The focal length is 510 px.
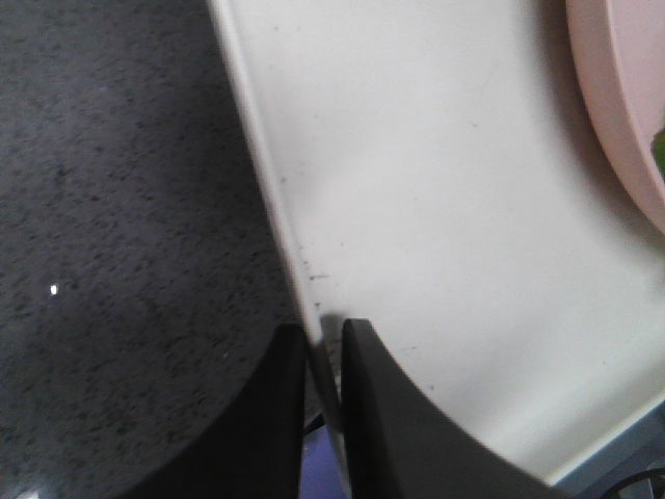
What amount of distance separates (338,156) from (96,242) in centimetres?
13.7

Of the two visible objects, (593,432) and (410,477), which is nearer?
(410,477)

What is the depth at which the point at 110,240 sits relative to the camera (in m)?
0.227

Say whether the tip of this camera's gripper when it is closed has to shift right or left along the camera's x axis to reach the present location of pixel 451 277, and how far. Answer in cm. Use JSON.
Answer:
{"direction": "right", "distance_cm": 2.9}

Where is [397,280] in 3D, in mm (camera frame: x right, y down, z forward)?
(22, 15, 145)

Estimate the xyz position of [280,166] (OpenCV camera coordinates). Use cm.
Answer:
(-1.1, -1.6, 13.4)

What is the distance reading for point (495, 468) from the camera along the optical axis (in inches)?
2.54

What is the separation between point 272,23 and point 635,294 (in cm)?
14.8

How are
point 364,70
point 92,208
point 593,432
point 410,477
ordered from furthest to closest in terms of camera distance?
point 92,208 > point 593,432 > point 364,70 > point 410,477

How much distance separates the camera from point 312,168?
0.136m

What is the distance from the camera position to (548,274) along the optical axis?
0.165 m

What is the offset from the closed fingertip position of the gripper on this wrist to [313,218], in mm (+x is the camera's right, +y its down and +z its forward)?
(-2, -33, 16)

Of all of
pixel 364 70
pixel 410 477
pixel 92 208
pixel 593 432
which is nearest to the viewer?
pixel 410 477

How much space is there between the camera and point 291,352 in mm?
98

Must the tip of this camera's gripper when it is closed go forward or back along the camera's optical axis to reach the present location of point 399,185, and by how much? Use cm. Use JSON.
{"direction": "forward", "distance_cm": 2.4}

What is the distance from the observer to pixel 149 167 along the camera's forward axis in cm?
23.7

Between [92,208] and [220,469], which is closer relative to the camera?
[220,469]

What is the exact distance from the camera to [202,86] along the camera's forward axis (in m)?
0.250

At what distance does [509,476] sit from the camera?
62mm

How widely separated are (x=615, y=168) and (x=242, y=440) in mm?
148

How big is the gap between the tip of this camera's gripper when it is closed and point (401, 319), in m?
0.023

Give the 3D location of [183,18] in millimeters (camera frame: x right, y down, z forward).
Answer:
(-67, -102, 252)

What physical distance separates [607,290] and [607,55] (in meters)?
0.076

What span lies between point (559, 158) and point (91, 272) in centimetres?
18.8

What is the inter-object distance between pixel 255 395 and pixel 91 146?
7.22 inches

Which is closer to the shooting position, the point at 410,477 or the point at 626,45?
the point at 410,477

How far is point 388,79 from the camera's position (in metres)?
0.142
